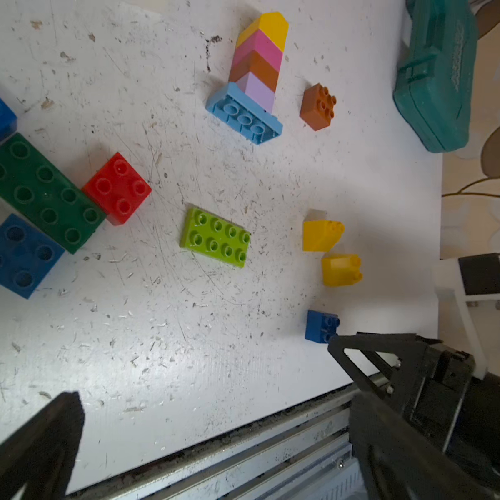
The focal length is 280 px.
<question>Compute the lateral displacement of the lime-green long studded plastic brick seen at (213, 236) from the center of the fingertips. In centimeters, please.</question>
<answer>Around 0.2 cm to the left.</answer>
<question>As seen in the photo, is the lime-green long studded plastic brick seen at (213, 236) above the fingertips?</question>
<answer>Yes.</answer>
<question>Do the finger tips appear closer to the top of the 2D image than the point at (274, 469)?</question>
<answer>Yes.</answer>
